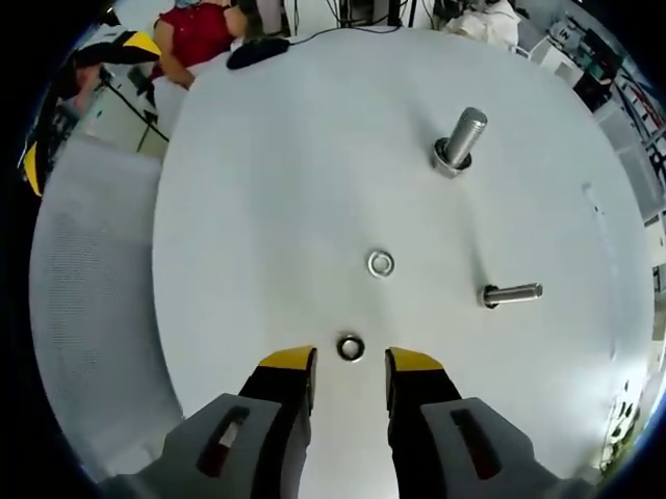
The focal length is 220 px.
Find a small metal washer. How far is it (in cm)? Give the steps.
Position in the image: (380, 260)
Edge pixels: (380, 251), (380, 278)
Apparent size = 278 − 251 = 27 px
Actual size ≈ 2.0 cm
Depth = focal length × actual size ÷ apparent size = 220 × 2.0 ÷ 27 = 16.3 cm
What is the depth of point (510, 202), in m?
0.164
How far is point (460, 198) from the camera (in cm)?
16.6
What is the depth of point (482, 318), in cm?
14.3
